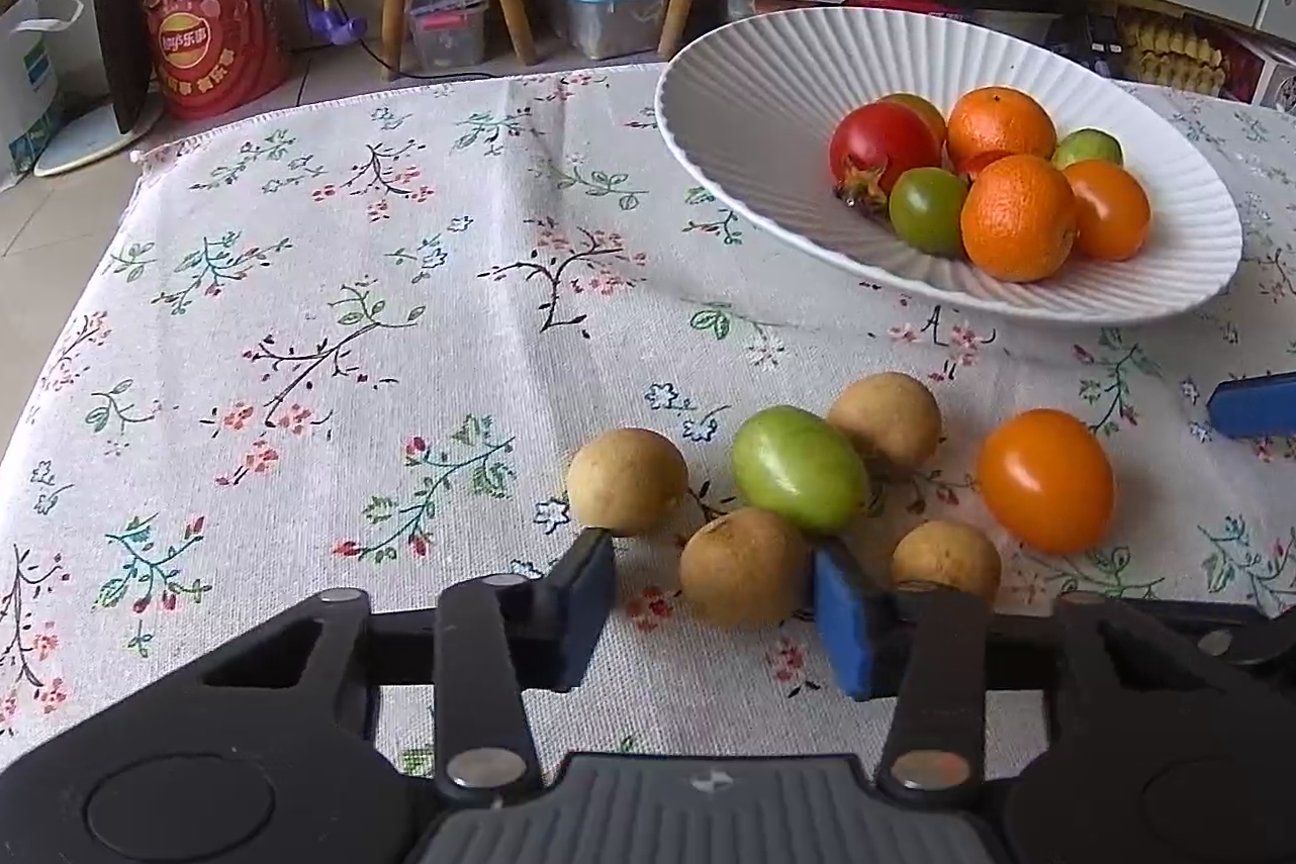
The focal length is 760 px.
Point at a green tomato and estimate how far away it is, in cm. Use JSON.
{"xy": [800, 469], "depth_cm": 15.6}
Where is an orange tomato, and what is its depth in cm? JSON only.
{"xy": [1047, 479], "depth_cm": 15.7}
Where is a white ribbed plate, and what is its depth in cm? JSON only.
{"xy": [734, 108], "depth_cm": 25.0}
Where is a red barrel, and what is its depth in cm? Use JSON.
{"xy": [213, 22], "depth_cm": 87.5}
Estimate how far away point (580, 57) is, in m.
1.098
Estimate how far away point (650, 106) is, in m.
0.311
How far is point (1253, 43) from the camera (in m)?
1.222
